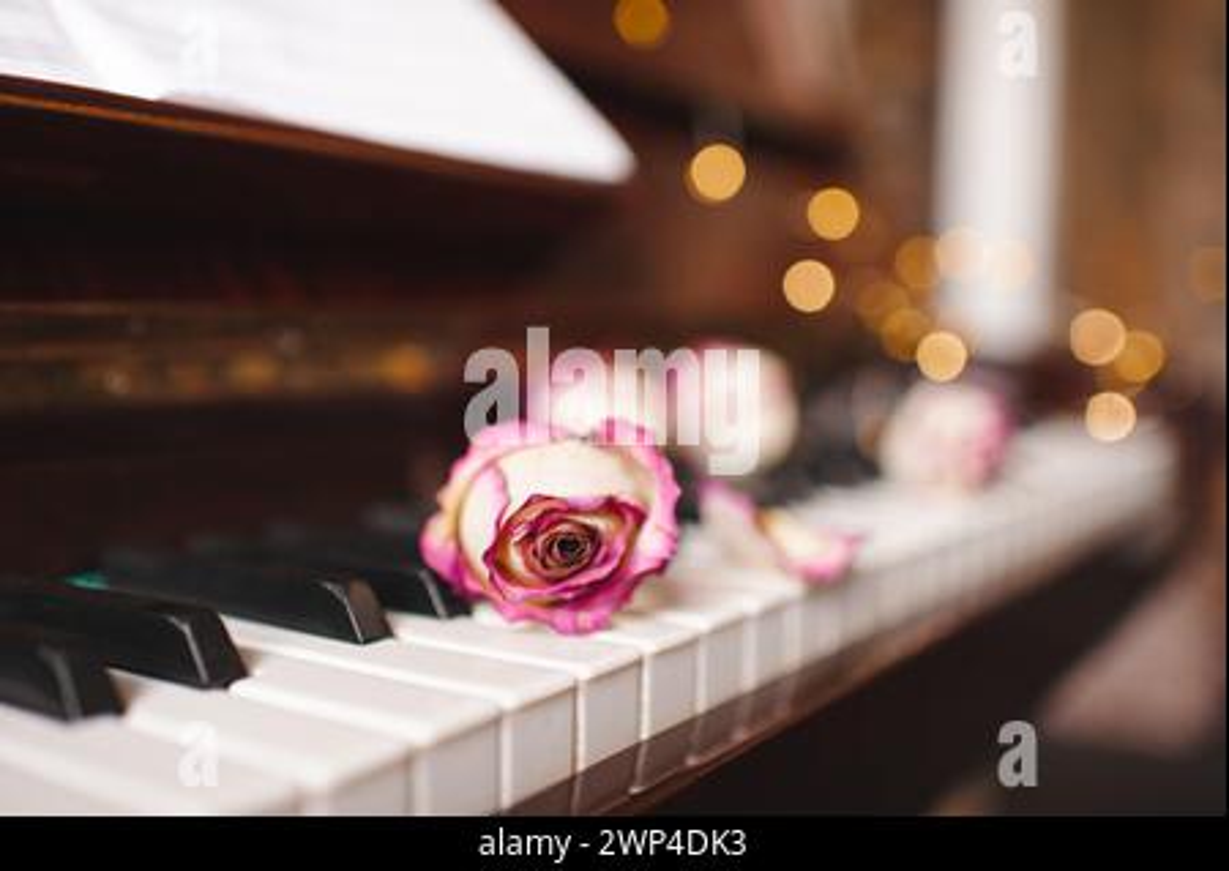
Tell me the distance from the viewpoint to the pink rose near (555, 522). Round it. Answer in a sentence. The z-distance from the camera to the pink rose near (555, 522) is 0.35 m.
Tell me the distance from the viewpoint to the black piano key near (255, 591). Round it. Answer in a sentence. The z-distance from the camera to the black piano key near (255, 591) is 0.36 m.
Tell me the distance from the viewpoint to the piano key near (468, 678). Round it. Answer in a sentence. The z-distance from the camera to the piano key near (468, 678) is 0.32 m.
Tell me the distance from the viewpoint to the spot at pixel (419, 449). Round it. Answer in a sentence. The z-distance from the camera to the spot at pixel (419, 449) is 0.49 m.
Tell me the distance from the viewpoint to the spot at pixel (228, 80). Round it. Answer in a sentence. The z-distance from the camera to the spot at pixel (228, 80) is 0.39 m.
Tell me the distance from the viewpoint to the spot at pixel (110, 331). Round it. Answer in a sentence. The z-distance from the camera to the spot at pixel (110, 331) is 0.40 m.
